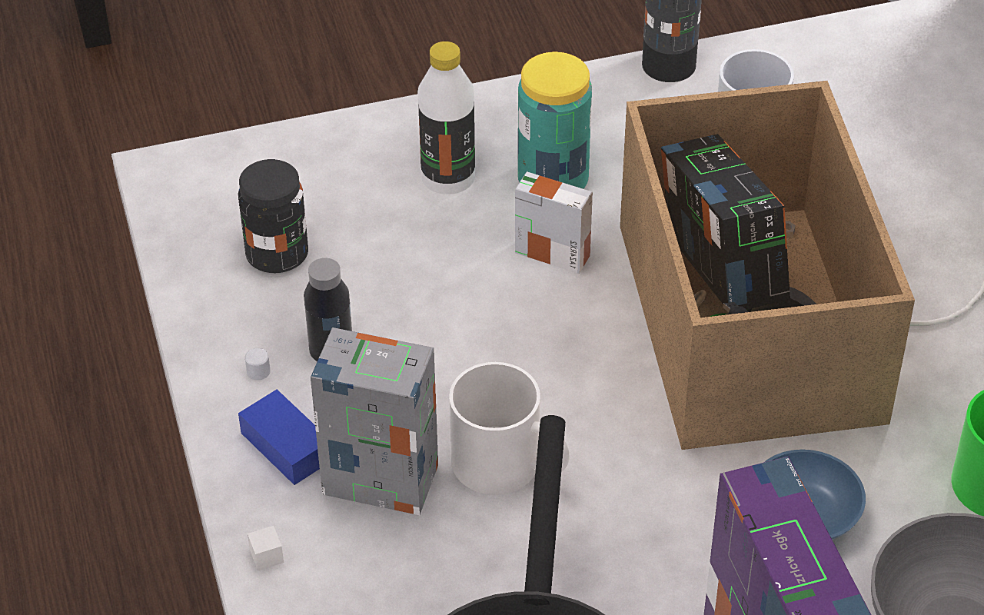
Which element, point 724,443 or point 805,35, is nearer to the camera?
point 724,443

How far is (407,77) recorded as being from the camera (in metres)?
3.766

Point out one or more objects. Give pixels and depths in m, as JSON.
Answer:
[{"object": "cube", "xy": [265, 548], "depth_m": 1.881}, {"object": "box", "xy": [726, 222], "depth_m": 1.922}]

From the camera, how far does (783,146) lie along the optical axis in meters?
2.131

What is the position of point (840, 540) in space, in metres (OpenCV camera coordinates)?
(0.313, 0.209, 1.914)

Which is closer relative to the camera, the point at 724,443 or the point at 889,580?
the point at 889,580

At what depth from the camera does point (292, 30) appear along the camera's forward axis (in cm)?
385.6

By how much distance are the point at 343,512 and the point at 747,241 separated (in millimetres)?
442

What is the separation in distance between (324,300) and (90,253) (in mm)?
1551

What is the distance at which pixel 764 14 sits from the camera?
12.727 ft

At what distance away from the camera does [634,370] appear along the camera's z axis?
2.055 metres

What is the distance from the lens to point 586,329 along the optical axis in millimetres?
2092

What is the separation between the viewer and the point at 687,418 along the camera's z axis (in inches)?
76.95

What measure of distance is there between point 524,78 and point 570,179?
127mm

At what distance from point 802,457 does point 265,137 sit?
0.701 meters

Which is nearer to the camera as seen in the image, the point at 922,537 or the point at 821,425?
the point at 922,537

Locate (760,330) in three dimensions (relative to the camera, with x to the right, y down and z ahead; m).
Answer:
(0.237, 0.021, 1.882)

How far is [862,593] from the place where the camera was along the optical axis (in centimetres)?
187.3
